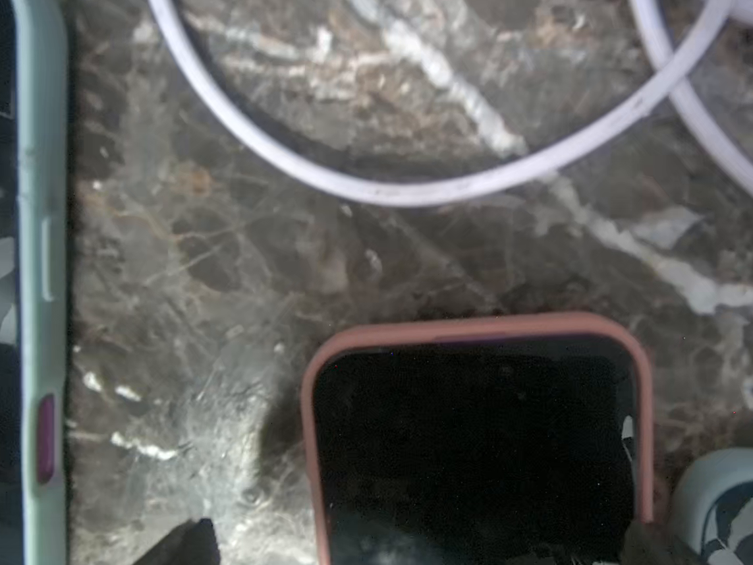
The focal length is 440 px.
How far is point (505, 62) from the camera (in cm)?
9.5
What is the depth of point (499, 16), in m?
0.094
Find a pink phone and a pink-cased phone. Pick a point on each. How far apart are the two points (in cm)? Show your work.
Pink phone: at (480, 428), depth ≈ 9.8 cm
Pink-cased phone: at (563, 324), depth ≈ 9.5 cm
Gap in the image plane ≈ 2.8 cm
Depth gap = 9.8 - 9.5 = 0.3 cm
Straight-line distance = √(gap in the image plane² + depth gap²) = √(2.8² + 0.3²) = 2.8 cm
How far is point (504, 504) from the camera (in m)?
0.100
